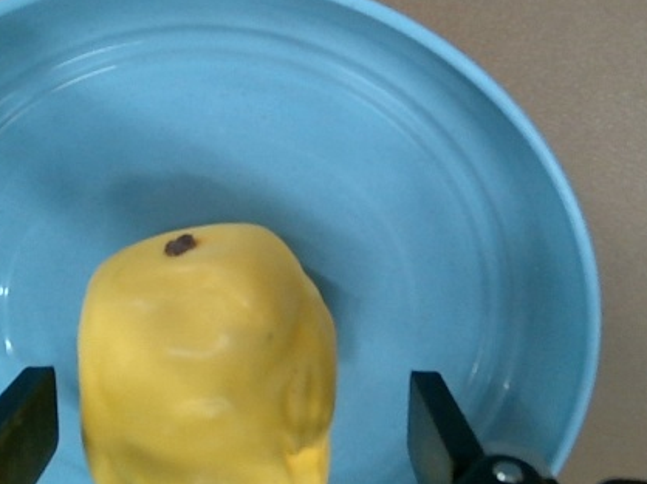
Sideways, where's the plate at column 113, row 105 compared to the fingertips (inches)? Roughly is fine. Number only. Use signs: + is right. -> -1
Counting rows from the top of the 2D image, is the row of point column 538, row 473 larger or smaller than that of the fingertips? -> larger
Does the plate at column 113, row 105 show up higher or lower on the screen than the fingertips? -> higher
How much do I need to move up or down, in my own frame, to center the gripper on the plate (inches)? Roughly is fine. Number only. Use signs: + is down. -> -3
